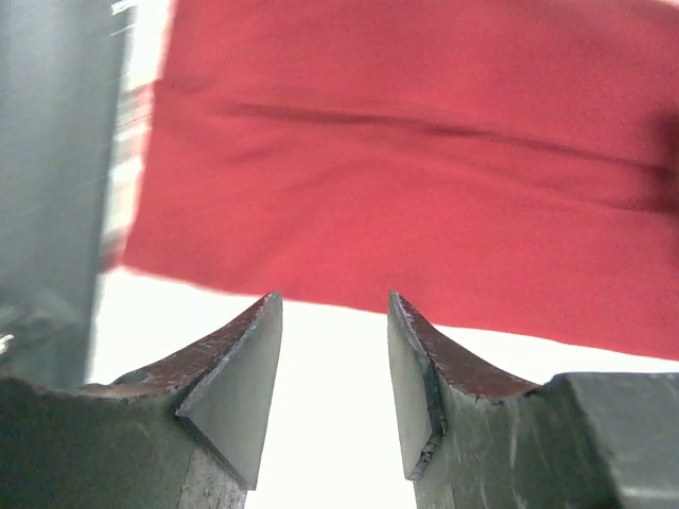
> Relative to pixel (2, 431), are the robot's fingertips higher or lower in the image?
The robot's fingertips are higher in the image.
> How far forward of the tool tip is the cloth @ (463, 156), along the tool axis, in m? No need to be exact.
Around 0.14 meters forward.
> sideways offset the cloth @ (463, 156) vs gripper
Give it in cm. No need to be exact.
From here, 8 centimeters right.
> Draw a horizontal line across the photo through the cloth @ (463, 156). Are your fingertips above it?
No.
